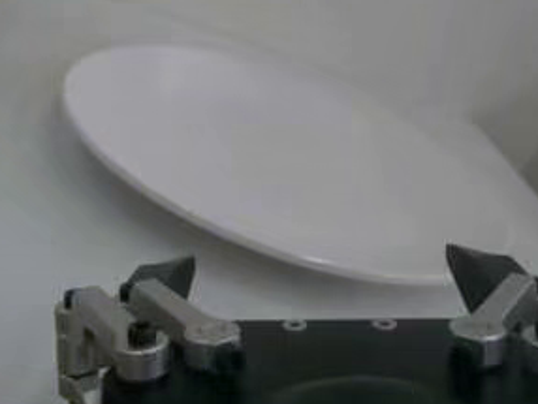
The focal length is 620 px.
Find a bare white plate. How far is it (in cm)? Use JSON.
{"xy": [264, 151], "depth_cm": 45.9}
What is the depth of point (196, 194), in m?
0.359
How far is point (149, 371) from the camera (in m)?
0.143
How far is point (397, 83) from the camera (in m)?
0.785
